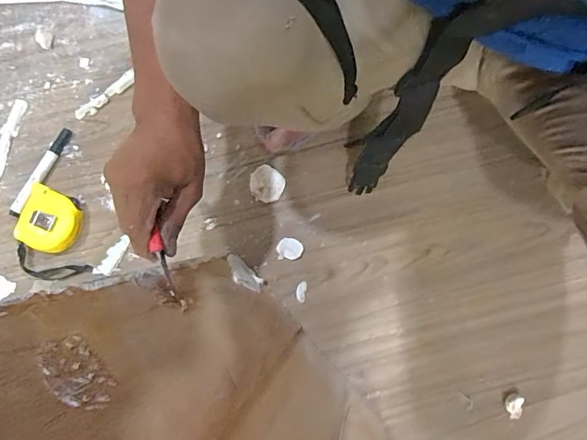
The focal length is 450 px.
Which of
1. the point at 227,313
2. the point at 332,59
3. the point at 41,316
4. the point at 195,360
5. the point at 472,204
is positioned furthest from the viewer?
the point at 472,204

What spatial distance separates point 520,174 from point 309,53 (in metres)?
0.46

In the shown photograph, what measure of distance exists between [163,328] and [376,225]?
0.36 m

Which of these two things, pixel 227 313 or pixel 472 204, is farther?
pixel 472 204

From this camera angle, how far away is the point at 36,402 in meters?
0.20

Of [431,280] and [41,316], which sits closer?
[41,316]

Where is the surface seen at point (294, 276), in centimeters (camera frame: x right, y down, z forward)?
(-0.1, 7.3, 59.3)

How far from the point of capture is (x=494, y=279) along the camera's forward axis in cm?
59.9

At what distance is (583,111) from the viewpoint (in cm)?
37.3

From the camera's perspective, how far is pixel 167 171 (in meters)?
0.38

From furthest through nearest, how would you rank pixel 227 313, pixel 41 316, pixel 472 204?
pixel 472 204 > pixel 227 313 > pixel 41 316

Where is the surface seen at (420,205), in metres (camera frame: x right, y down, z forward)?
(0.168, -0.020, 0.622)

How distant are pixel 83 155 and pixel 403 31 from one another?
1.586 feet

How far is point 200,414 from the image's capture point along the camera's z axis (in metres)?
0.29

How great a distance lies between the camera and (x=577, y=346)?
578mm

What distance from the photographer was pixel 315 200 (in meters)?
0.62

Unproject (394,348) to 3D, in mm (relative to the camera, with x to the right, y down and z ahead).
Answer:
(123, 159, 581)

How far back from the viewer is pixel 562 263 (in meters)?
0.60

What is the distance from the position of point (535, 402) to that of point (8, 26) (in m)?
0.90

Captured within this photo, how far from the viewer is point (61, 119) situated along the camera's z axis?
62.4 cm

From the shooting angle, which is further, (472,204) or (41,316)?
(472,204)

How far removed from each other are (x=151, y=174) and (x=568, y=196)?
1.409 ft

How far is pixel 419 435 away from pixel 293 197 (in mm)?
326
